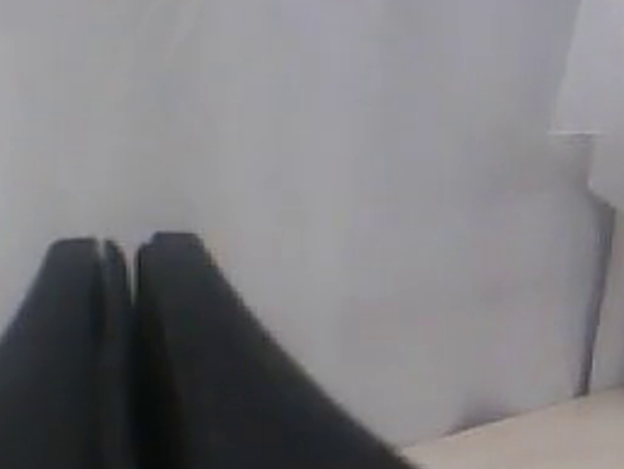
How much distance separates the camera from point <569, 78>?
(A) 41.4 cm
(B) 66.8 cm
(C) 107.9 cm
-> C
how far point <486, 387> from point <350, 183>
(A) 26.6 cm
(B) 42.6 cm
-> A
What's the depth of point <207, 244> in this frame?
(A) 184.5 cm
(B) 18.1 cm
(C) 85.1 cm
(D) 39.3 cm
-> C
